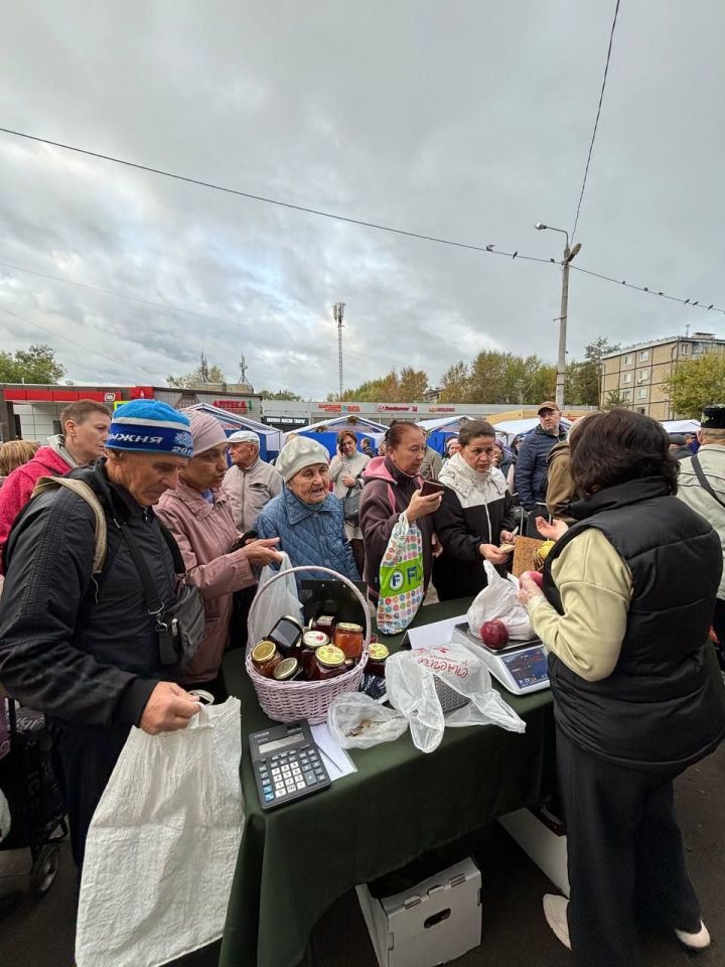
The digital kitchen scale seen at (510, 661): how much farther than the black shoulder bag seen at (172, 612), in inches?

7.4 inches

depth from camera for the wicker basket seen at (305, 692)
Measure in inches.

44.4 inches

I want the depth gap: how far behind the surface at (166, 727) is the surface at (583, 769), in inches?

6.1 inches

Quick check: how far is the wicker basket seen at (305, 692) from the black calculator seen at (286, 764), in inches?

5.8 inches

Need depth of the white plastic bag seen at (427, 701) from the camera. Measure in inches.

47.0 inches

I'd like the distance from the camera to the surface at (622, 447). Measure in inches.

42.8 inches

